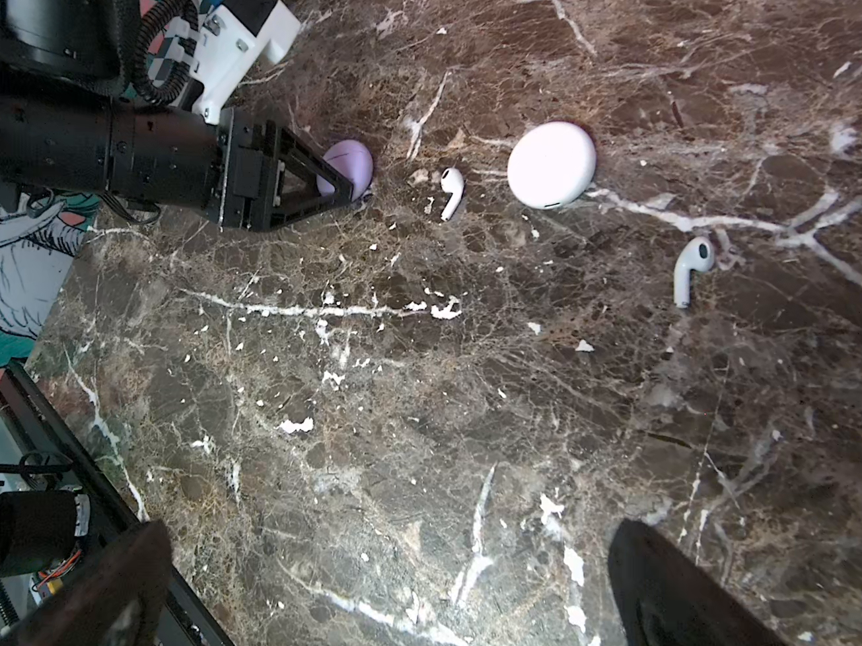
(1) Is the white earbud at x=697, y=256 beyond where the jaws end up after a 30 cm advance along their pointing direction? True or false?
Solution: false
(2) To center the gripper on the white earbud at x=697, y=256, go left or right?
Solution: From what I can see, right.
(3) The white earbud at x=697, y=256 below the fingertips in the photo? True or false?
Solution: False.
